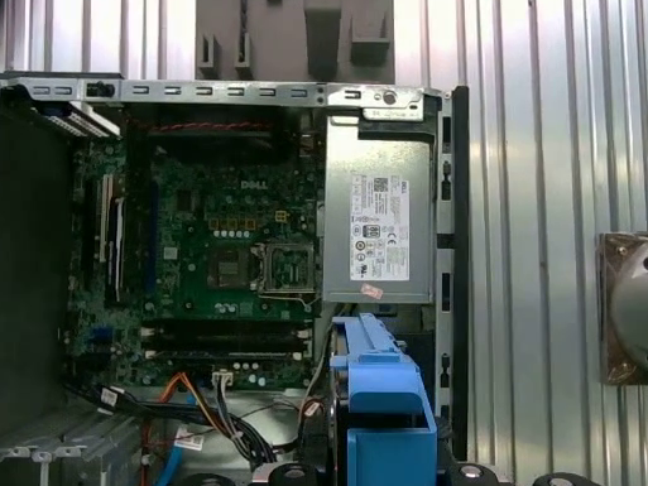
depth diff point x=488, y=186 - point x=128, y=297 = 7.4 cm
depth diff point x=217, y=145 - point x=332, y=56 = -9.0 cm
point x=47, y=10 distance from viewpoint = 54.0 cm
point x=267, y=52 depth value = 52.8 cm
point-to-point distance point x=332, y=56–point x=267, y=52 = 8.4 cm
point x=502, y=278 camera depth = 52.0 cm
